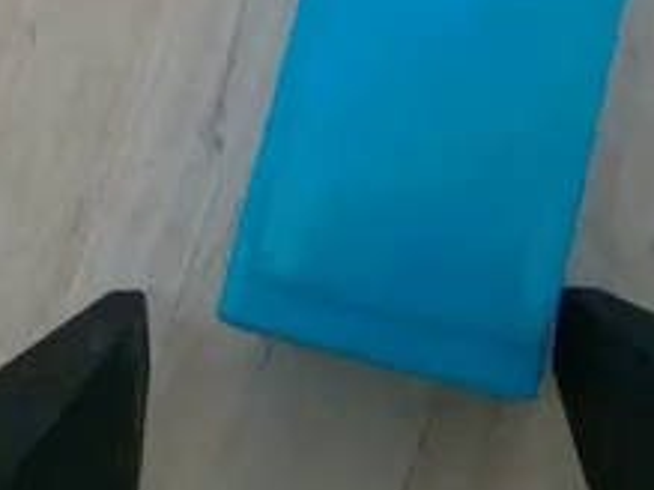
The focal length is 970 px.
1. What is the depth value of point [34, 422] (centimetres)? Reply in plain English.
7.3 cm, roughly.
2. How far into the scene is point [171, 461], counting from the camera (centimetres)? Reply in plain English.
Maybe 12.2 cm.
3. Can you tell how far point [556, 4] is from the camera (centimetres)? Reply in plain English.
Around 10.4 cm.
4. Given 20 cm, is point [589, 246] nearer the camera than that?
Yes
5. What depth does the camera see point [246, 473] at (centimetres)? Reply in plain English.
12.2 cm or so.
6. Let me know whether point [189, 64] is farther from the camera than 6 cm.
Yes
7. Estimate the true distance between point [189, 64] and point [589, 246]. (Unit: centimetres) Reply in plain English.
Roughly 5.6 cm in a straight line.
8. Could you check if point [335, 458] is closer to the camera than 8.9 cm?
No
